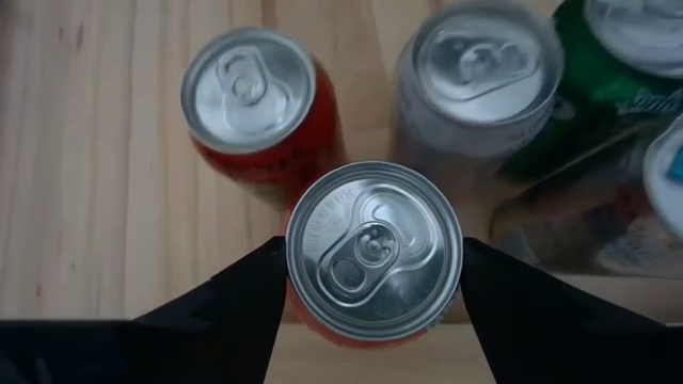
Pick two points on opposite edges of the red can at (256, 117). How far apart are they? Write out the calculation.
Physical size ~ 5.9 cm
Edges: (205, 158), (321, 67)
Size in the image = sqrt((321 - 205)**2 + (158 - 67)**2) = 147 px
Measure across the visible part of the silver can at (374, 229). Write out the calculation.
Physical size ~ 5.5 cm
Edges: (374, 162), (374, 340)
Size in the image = 340 - 162 = 178 px
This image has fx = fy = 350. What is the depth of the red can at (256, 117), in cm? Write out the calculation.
Depth = focal length * physical size / size in the image = 350 * 5.9 / 147 = 14.0 cm
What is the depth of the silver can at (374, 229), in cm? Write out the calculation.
Depth = focal length * physical size / size in the image = 350 * 5.5 / 178 = 10.8 cm
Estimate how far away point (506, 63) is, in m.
0.130
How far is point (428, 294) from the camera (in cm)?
10.3
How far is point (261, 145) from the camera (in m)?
0.131
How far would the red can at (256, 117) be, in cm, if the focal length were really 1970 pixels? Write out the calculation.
Depth = focal length * physical size / size in the image = 1970 * 5.9 / 147 = 79.1 cm
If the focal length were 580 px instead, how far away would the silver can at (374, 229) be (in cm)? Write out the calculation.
Depth = focal length * physical size / size in the image = 580 * 5.5 / 178 = 17.9 cm
